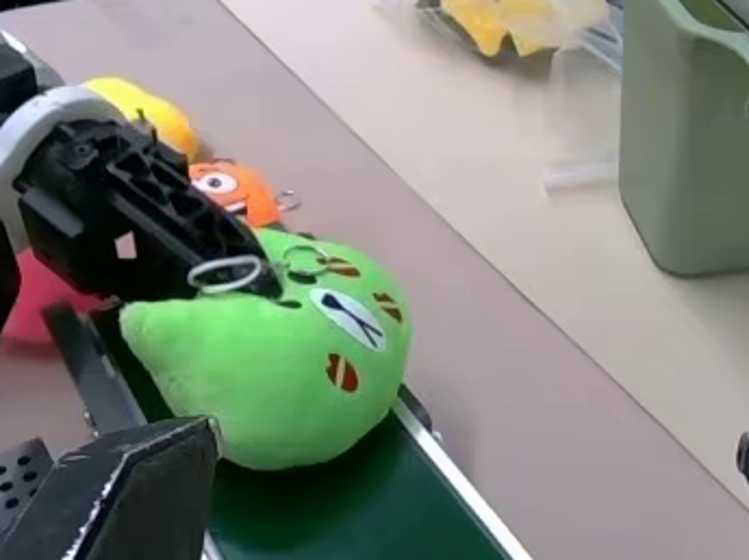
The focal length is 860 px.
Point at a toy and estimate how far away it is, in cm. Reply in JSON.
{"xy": [281, 352], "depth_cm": 28.8}
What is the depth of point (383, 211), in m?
0.500
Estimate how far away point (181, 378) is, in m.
0.290
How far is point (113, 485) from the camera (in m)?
0.071
